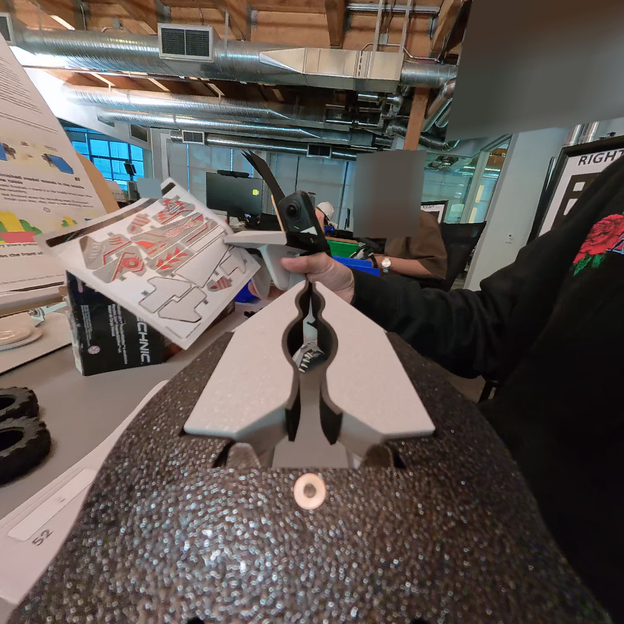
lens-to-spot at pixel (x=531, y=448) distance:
24.8 cm
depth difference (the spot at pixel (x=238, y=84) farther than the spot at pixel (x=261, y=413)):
480.4 cm
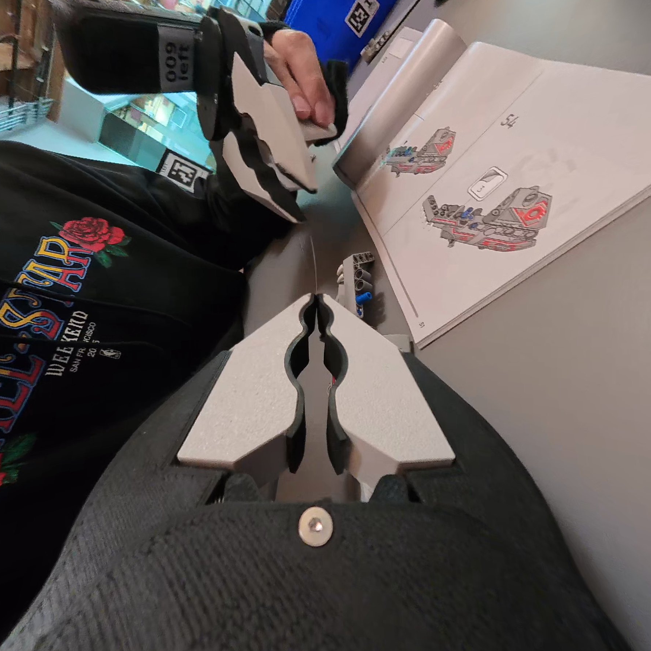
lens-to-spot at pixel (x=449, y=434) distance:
7.1 cm
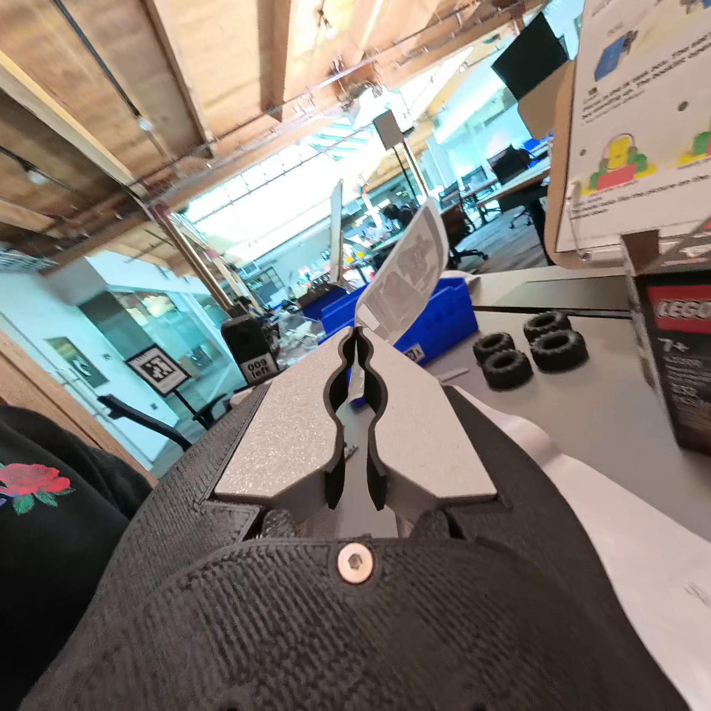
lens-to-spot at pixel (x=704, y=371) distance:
17.5 cm
